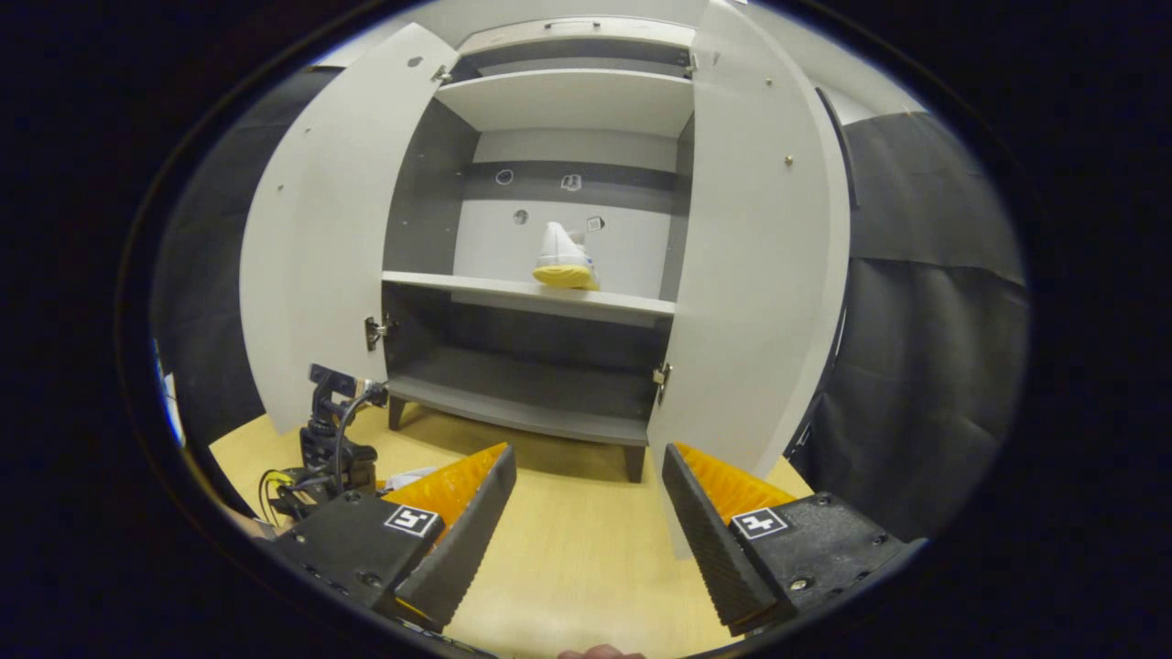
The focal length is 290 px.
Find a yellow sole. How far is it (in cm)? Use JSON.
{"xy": [555, 275], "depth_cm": 31.8}
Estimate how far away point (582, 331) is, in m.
0.630
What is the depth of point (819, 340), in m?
0.106
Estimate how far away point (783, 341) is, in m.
0.131
